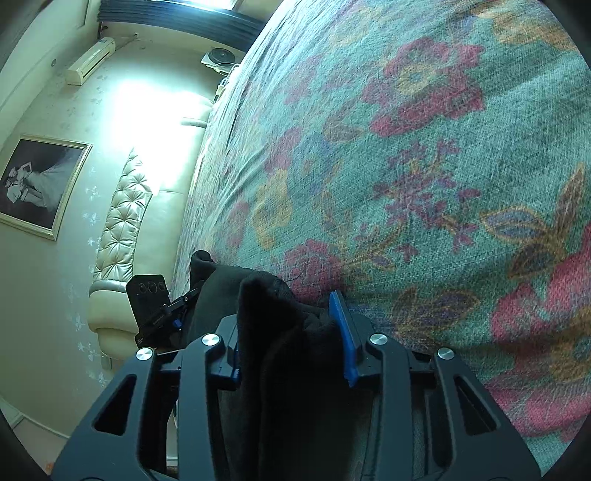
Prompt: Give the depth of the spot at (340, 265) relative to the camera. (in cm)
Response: Roughly 11.9 cm

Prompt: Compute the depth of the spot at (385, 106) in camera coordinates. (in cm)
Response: Roughly 10.5 cm

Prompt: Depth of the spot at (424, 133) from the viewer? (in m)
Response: Roughly 0.083 m

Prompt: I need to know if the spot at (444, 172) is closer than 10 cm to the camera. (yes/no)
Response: Yes

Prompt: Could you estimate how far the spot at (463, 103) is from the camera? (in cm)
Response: Roughly 6.4 cm

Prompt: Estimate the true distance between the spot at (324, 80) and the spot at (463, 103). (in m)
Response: Roughly 0.143 m

